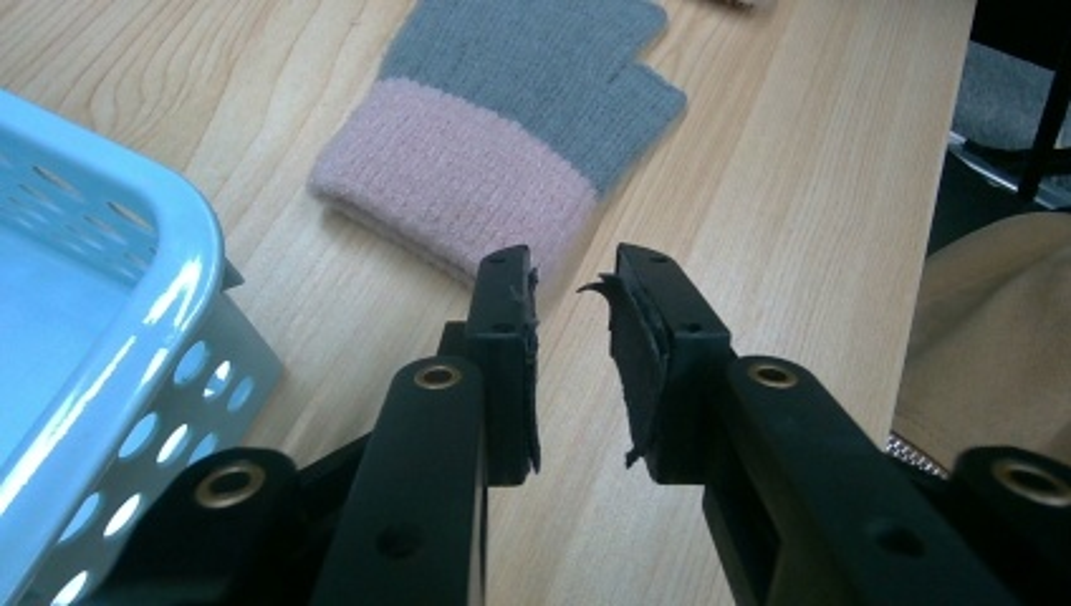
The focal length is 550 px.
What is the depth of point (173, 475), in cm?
11.8
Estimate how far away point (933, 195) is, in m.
0.218
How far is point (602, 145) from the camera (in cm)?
19.2
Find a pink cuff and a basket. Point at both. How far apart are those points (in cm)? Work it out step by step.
Pink cuff: pixel (433, 170), depth ~ 16.8 cm
Basket: pixel (140, 364), depth ~ 7.6 cm
Gap across the image ~ 5.5 cm
Depth gap = 16.8 - 7.6 = 9.2 cm
Total distance = sqrt(gap across the image**2 + depth gap**2) = sqrt(5.5**2 + 9.2**2) = 10.7 cm
